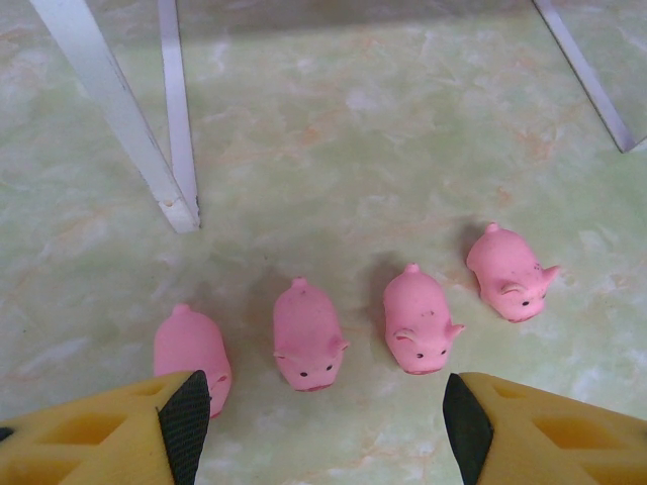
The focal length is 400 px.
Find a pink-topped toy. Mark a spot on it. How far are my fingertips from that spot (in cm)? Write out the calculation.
Where the fingertips would meet: pixel (328, 366), depth ≈ 9.5 cm
Pink-topped toy: pixel (513, 280), depth ≈ 19.0 cm
Ahead = object depth - fingertip depth = 19.0 - 9.5 = 9.5 cm
Right of the fingertips ≈ 9.0 cm
Down from the fingertips ≈ -1.1 cm
Straight-line distance = √(ahead² + right² + down²) = √(9.5² + 9.0² + (-1.1)²) = 13.1 cm
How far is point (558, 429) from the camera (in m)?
0.071
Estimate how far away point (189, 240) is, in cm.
21.0
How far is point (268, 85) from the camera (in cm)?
25.5
